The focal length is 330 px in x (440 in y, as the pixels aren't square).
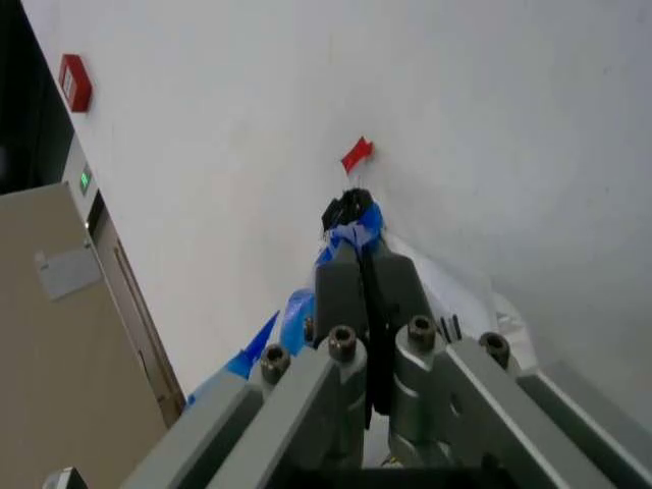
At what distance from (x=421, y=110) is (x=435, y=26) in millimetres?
81

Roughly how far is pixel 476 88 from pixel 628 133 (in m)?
0.162

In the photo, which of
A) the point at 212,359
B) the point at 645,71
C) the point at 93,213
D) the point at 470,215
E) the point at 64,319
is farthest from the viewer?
the point at 93,213

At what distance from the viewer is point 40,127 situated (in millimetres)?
4259

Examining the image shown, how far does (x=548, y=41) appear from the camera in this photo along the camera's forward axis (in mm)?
374

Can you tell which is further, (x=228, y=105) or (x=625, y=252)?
(x=228, y=105)

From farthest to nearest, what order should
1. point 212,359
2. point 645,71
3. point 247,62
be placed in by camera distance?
point 212,359 > point 247,62 > point 645,71

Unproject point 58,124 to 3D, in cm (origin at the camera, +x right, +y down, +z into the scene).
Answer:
(-322.3, -112.2, 399.8)

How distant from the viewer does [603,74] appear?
354mm

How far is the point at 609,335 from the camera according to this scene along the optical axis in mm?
392

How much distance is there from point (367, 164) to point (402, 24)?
0.155 meters

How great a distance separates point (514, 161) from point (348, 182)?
0.785ft

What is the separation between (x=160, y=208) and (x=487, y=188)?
2.511ft

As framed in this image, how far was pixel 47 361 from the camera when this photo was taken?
1.879m

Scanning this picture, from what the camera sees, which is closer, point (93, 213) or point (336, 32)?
point (336, 32)

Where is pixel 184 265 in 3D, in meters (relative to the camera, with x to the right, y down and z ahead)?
(-0.352, 0.035, 0.845)

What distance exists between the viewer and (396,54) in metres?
0.469

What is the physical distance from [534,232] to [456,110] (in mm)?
154

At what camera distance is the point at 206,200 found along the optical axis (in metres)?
0.750

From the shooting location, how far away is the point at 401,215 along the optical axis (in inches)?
20.02

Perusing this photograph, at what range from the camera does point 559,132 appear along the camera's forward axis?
384mm

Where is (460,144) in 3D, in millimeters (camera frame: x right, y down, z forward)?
(187, -104, 445)

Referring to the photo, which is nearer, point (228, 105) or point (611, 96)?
point (611, 96)
